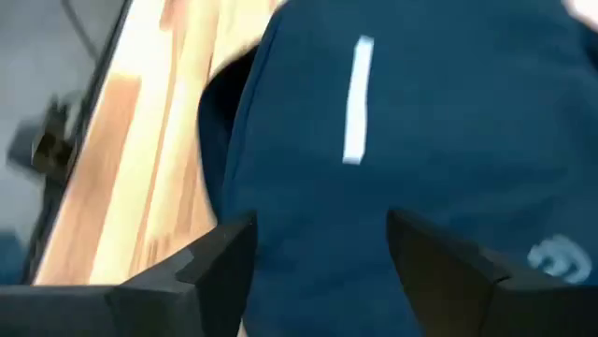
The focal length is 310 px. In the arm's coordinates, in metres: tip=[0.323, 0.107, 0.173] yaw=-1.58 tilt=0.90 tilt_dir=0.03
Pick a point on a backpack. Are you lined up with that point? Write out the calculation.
Backpack: at (448, 140)
Going straight down, the gripper lands at: (321, 277)
Gap right in the picture ~ 0.091 m
Gap up in the picture ~ 0.083 m
Picture right, in the arm's axes = (cos(yaw), sin(yaw)) = (cos(-1.58), sin(-1.58)) = (-0.009, -1.000)
Picture up, in the arm's axes = (-sin(yaw), cos(yaw)) = (1.000, -0.009)
Move = gap right * picture right + gap up * picture up = 0.091 * (-0.009, -1.000) + 0.083 * (1.000, -0.009) = (0.082, -0.092) m
New position = tip + move = (0.323, 0.107) + (0.082, -0.092) = (0.405, 0.015) m
Length of the move = sqrt(0.082**2 + (-0.092)**2) = 0.123 m
Lined up (within 0.02 m)? 0.123 >= 0.02, so no
